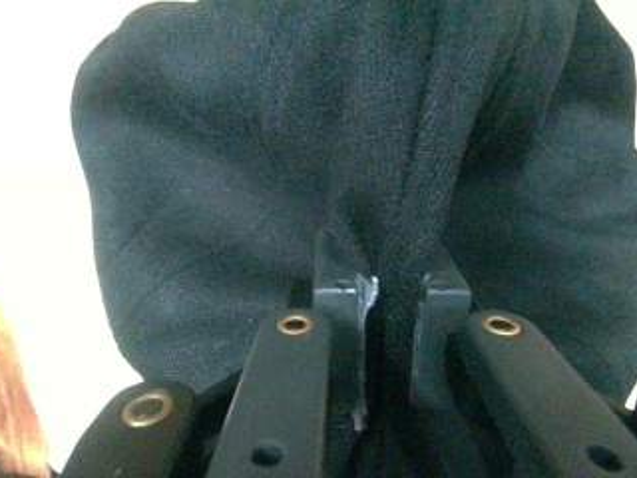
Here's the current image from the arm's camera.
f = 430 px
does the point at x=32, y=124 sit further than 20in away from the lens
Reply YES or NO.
NO

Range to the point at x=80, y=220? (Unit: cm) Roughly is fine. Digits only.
24

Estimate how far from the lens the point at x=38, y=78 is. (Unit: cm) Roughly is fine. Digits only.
24

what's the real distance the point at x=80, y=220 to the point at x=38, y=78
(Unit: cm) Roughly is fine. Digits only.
8

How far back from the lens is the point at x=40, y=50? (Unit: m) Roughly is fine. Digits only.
0.24

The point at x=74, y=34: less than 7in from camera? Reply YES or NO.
NO

